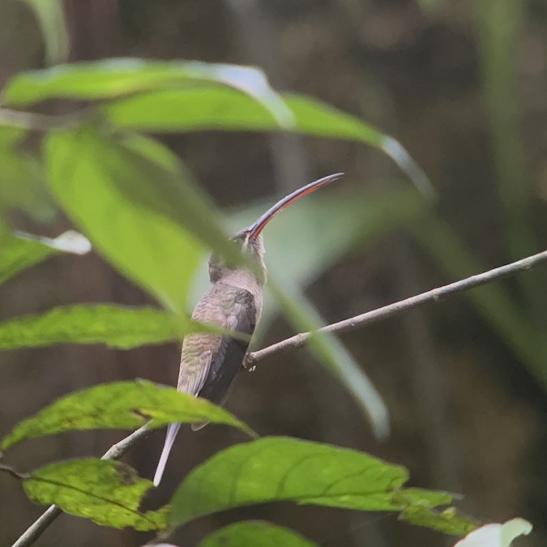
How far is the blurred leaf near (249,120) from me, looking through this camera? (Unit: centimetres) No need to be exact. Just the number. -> 34
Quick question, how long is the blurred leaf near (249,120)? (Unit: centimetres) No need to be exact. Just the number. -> 10
